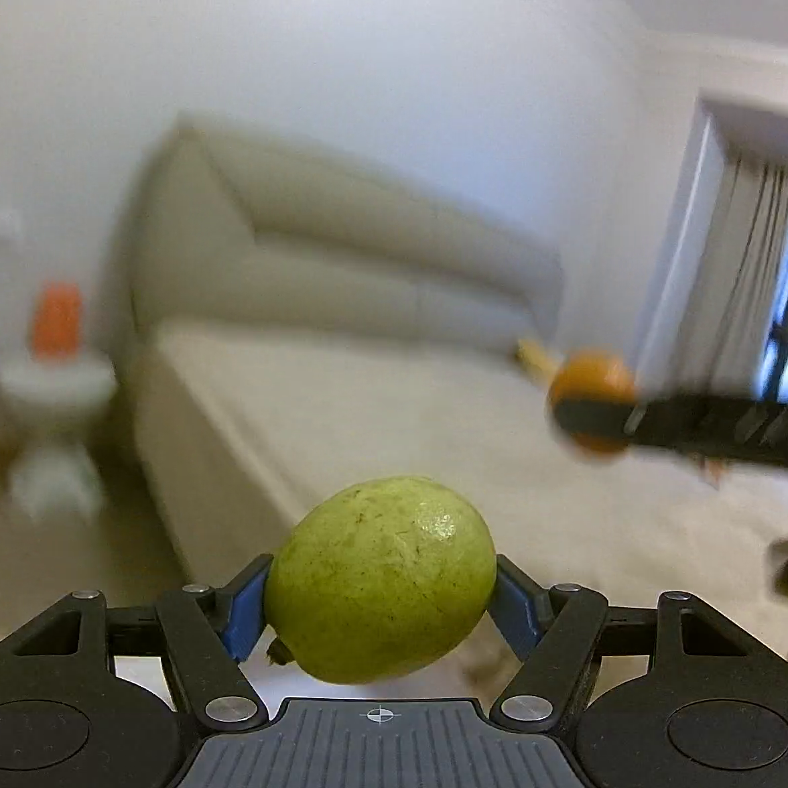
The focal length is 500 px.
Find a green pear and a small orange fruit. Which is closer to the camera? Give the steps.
Green pear: at (382, 579), depth ≈ 11.0 cm
Small orange fruit: at (586, 379), depth ≈ 16.0 cm
Depths: 11.0 < 16.0
Closer: green pear
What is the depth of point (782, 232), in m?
2.161
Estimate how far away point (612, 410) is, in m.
0.151
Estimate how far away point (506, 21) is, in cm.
142.9
